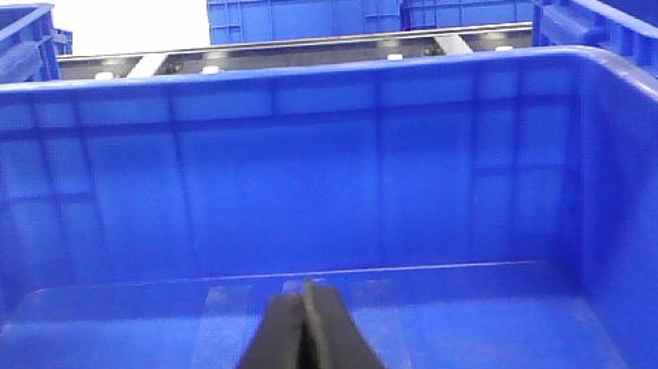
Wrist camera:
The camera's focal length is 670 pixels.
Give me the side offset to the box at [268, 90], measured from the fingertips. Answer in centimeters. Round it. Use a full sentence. Centering the tool tip on the box at [268, 90] calls for a sideways translation of 2 centimeters to the left.
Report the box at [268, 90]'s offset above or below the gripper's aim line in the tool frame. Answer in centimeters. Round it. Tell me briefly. It's 4 centimeters down in the gripper's frame.
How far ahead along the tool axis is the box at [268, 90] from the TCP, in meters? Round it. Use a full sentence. Projected onto the approach axis, the distance from the fingertips to the box at [268, 90] comes to 0.34 meters.
